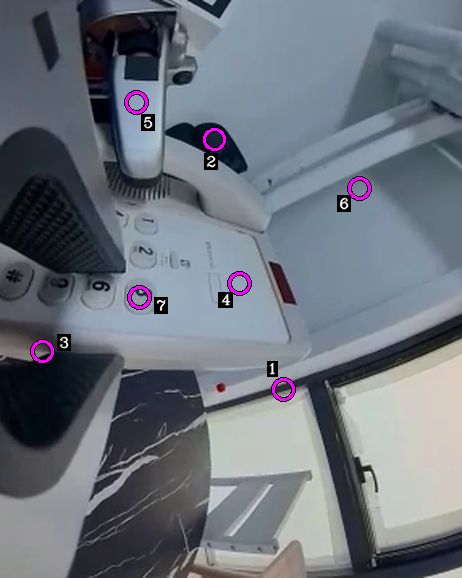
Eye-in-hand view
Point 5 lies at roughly 0.109 metres from the camera.
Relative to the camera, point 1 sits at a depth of 1.059 metres.
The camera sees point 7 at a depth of 0.115 metres.
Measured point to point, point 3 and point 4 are 0.110 metres apart.
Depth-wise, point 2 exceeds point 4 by 0.943 metres.
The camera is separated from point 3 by 0.097 metres.
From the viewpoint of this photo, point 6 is 1.043 metres away.
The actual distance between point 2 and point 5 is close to 1.155 metres.
